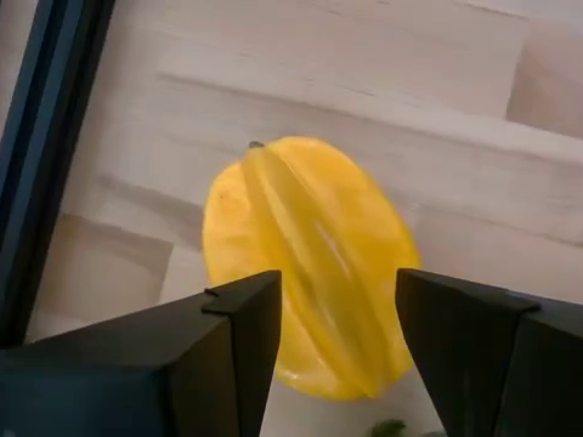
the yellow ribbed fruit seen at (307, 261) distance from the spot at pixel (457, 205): 76 millimetres.
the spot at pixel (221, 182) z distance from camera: 141 millimetres.
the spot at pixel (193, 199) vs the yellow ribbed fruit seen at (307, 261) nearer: The yellow ribbed fruit seen at (307, 261).
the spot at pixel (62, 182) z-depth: 161 millimetres.
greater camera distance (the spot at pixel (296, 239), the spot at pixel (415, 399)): The spot at pixel (415, 399).
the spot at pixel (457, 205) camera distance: 164 millimetres.
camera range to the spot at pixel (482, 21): 158 millimetres.
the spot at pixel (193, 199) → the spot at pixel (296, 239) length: 55 millimetres.
